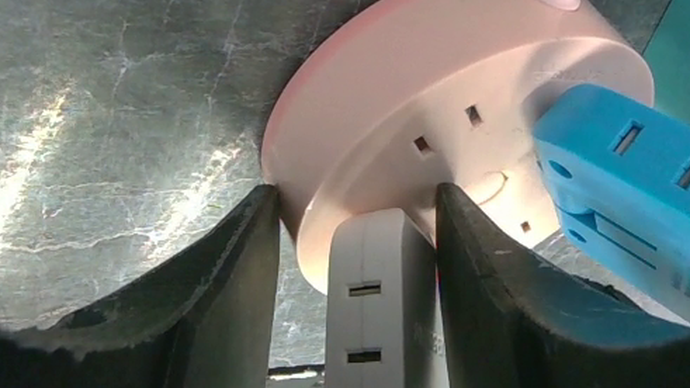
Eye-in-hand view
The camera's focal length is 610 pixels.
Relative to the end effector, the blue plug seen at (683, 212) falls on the right.
